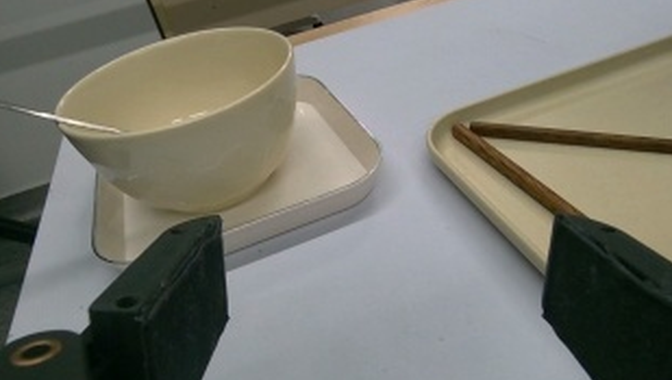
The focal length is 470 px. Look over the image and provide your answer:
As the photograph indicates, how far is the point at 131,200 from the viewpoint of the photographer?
0.914 ft

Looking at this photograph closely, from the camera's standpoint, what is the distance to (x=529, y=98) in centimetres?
28.3

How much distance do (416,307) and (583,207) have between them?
0.091 metres

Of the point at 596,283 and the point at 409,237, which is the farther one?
the point at 409,237

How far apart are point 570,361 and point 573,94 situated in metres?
0.185

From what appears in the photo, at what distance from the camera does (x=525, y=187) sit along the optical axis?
220 millimetres

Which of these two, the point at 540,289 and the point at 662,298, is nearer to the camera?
the point at 662,298

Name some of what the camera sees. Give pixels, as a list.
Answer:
- bowl [192, 109]

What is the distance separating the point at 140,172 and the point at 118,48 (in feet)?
4.136

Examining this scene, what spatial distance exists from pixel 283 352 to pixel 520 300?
9.3 cm

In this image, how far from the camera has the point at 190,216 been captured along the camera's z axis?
0.834 ft

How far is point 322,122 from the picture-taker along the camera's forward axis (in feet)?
1.011

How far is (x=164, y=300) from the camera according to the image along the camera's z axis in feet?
0.232

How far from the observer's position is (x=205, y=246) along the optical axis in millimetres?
90

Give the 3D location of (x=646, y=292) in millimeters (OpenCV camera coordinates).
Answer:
(48, 16, 71)

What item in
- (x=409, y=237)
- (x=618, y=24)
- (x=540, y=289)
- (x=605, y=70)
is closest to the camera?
(x=540, y=289)

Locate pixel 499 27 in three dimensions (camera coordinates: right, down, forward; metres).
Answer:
(0.134, -0.134, 0.394)

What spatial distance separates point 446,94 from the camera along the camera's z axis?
31.9 cm
